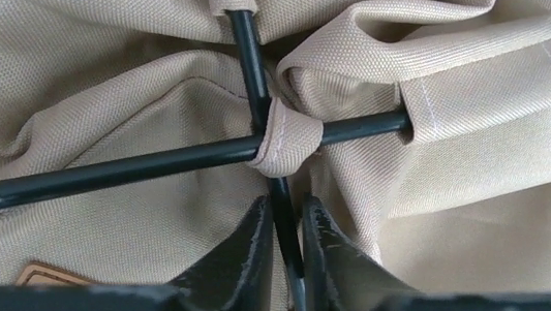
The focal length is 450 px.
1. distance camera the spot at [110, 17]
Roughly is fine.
Looking through the camera, the spot at [110, 17] is about 0.11 m away.
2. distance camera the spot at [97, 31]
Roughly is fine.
Looking through the camera, the spot at [97, 31] is about 0.12 m away.
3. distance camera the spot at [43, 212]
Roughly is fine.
Looking through the camera, the spot at [43, 212] is about 0.13 m away.
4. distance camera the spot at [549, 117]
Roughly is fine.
Looking through the camera, the spot at [549, 117] is about 0.16 m away.
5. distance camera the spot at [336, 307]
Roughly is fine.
Looking through the camera, the spot at [336, 307] is about 0.06 m away.
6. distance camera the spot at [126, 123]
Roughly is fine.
Looking through the camera, the spot at [126, 123] is about 0.12 m away.
